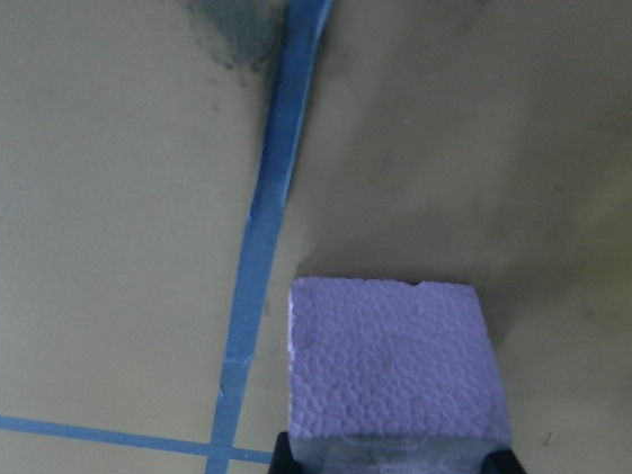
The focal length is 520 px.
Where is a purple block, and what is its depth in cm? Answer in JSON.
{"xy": [394, 360], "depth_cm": 14.3}
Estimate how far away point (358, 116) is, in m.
0.132
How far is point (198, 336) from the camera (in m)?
0.182
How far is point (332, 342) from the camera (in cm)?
14.5
